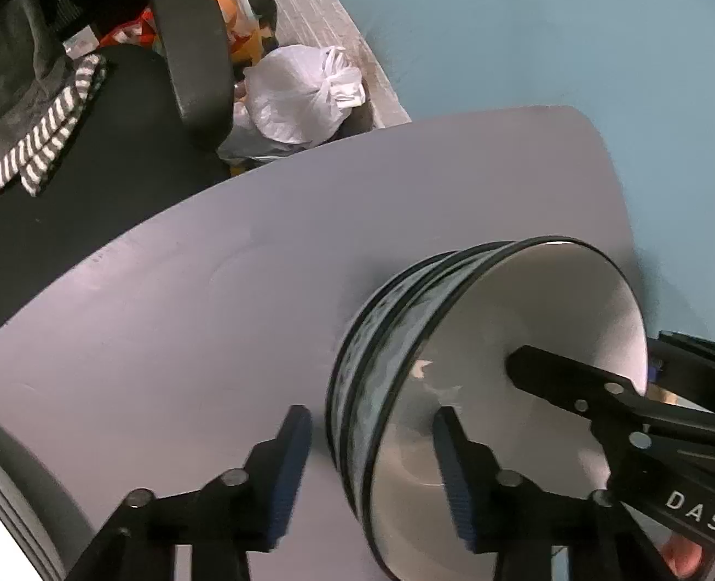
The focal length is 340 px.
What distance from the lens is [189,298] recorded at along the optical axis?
0.143m

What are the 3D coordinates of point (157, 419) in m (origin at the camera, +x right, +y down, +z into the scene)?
(-0.102, 0.061, 0.138)

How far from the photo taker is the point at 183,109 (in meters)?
0.193

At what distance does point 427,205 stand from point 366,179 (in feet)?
0.114

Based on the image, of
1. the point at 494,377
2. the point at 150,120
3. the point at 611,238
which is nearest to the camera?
the point at 494,377

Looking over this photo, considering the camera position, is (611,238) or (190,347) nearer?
(190,347)

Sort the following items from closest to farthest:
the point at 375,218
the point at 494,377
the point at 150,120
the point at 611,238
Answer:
the point at 494,377 < the point at 375,218 < the point at 611,238 < the point at 150,120

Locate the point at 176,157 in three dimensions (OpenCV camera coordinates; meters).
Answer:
(-0.213, -0.159, 0.331)

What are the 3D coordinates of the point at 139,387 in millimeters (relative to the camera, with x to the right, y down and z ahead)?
(-109, 44, 135)

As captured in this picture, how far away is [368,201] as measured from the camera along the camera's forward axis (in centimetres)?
16.3

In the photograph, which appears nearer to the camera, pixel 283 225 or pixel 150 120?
pixel 283 225

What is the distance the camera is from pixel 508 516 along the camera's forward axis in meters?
0.057

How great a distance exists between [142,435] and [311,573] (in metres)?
0.136

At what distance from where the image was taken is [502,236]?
0.602 feet

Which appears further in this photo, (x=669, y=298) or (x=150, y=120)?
(x=150, y=120)

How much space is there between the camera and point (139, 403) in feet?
0.444

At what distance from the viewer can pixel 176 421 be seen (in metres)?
0.140

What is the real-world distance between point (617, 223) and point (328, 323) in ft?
0.811

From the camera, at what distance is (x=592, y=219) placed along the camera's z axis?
0.205 metres

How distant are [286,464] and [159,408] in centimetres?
9.8

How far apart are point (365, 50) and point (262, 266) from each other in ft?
1.634

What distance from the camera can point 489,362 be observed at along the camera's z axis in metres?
0.125

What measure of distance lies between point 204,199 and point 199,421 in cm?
10.6
